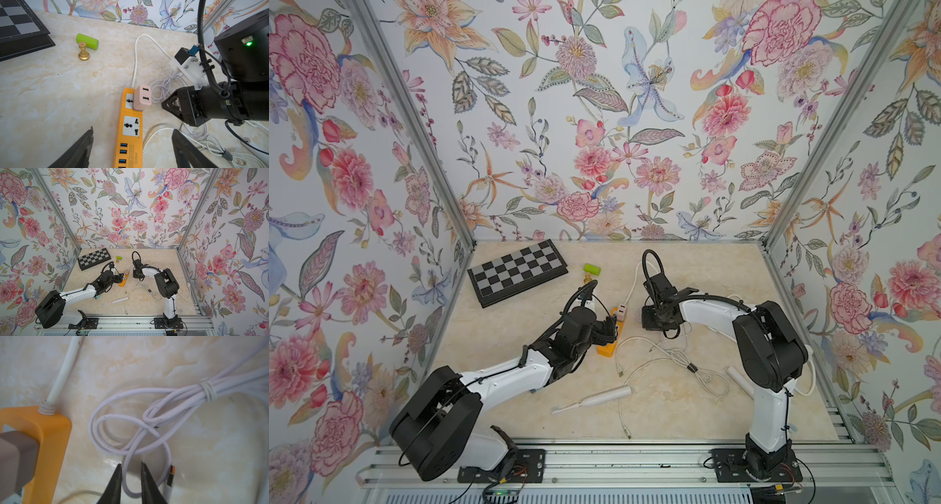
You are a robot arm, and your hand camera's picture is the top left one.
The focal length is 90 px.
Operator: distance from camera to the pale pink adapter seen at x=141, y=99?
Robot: Around 17.6 cm
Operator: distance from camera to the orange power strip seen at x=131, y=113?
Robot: Around 19.7 cm
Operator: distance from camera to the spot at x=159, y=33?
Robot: Around 48.2 cm
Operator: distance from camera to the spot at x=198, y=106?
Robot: Around 17.2 cm
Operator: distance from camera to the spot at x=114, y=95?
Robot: Around 24.7 cm
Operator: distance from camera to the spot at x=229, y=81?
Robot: Around 12.4 cm
